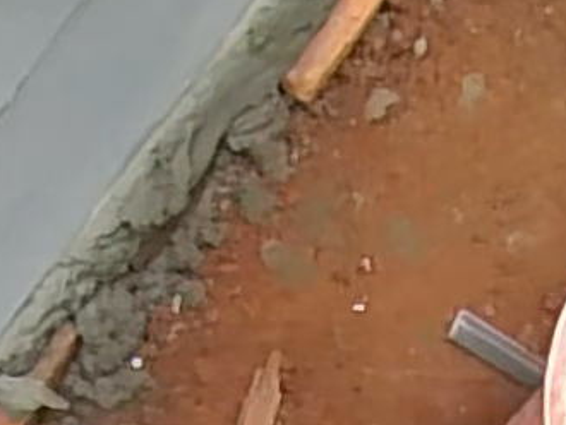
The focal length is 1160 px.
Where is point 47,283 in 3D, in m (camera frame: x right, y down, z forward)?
(-0.142, 0.044, 0.724)

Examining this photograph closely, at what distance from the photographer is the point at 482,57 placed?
811mm

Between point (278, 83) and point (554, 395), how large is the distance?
34.1cm

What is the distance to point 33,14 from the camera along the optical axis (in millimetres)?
503

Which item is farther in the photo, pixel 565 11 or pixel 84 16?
pixel 565 11

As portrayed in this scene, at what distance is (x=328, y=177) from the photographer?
0.800 m

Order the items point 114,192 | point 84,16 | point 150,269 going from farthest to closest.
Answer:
point 150,269, point 114,192, point 84,16

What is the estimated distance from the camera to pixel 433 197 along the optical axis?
2.631 feet

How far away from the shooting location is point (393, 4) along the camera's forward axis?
2.634 feet

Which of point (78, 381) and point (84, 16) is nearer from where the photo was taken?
point (84, 16)

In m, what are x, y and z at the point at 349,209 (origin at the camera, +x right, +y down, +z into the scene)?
(0.045, -0.002, 0.797)

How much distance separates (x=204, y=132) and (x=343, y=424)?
217mm

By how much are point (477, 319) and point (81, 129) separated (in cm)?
30.5

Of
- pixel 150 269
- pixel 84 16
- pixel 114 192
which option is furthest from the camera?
pixel 150 269

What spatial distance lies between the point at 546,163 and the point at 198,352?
27.2cm

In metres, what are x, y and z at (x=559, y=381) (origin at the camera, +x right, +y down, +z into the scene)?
(0.124, 0.075, 0.506)

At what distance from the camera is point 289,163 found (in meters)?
0.797

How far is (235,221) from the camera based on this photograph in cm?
78.7

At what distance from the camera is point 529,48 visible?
2.685ft

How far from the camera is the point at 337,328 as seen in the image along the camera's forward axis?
30.59 inches

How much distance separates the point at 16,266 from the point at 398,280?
0.255m

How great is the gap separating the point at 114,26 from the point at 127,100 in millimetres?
85
